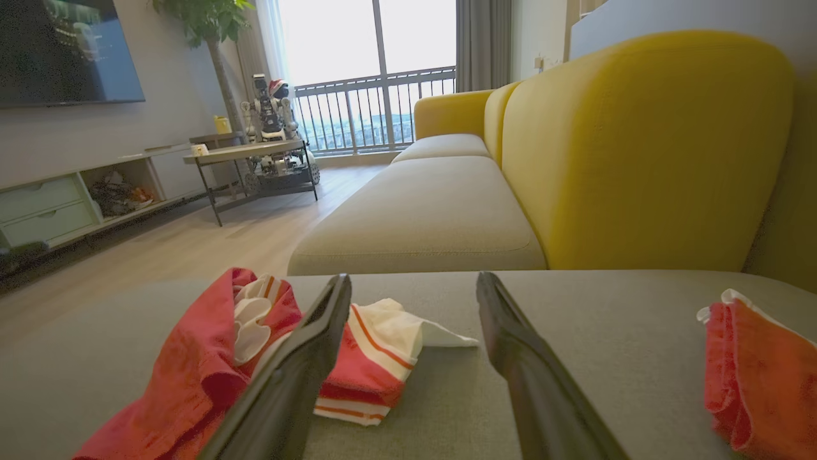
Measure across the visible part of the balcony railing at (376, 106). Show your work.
Real size ≈ 73.6 cm
Edge pixels: (372, 76), (382, 151)
Apparent size = √((382 − 372)² + (151 − 76)²) = 76 px
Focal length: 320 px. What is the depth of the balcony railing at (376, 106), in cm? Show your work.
Distance = focal length × real size ÷ apparent size = 320 × 73.6 ÷ 76 = 309.9 cm
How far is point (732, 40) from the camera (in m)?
0.356
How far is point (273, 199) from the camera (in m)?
2.436
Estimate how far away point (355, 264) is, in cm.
65.5
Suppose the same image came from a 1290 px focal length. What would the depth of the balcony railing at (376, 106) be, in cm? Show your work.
Distance = focal length × real size ÷ apparent size = 1290 × 73.6 ÷ 76 = 1249.3 cm
